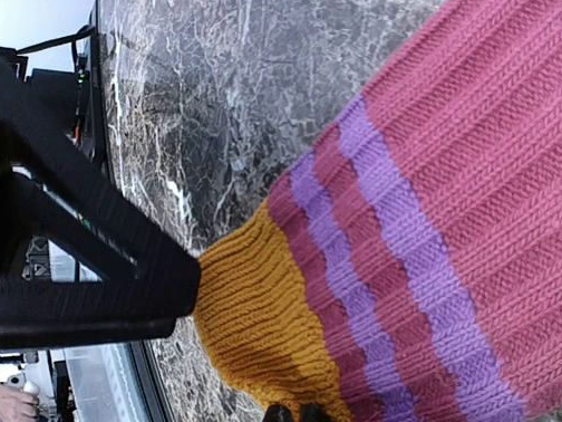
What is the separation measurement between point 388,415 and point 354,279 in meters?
0.030

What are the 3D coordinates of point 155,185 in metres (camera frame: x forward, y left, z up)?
(0.187, 0.064, 0.013)

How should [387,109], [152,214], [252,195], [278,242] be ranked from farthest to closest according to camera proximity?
[152,214], [252,195], [278,242], [387,109]

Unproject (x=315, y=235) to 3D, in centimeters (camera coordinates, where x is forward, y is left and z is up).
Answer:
(8.8, -0.8, -0.6)

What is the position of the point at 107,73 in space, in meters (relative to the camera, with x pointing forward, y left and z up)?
(0.303, 0.155, 0.123)

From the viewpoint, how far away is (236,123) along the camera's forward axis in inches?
5.02

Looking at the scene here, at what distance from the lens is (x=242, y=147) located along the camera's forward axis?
124 millimetres

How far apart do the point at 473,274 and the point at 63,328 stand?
81 millimetres

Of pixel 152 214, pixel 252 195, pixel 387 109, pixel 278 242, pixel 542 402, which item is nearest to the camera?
pixel 542 402

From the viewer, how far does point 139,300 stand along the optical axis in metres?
0.082

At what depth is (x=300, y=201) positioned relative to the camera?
0.092 m

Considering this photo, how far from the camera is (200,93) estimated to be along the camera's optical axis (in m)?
0.150

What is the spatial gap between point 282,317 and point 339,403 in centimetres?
2.6

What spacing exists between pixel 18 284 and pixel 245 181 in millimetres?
76

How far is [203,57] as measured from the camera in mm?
151

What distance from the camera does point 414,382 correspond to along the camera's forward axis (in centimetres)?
6.5

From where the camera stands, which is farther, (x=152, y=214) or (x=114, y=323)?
(x=152, y=214)

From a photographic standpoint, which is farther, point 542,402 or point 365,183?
point 365,183

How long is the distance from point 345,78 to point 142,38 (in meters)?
0.191

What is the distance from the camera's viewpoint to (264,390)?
94 millimetres

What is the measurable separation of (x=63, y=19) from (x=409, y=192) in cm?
58.5

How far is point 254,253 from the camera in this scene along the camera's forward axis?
10.3cm

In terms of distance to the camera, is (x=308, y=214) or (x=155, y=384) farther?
(x=155, y=384)
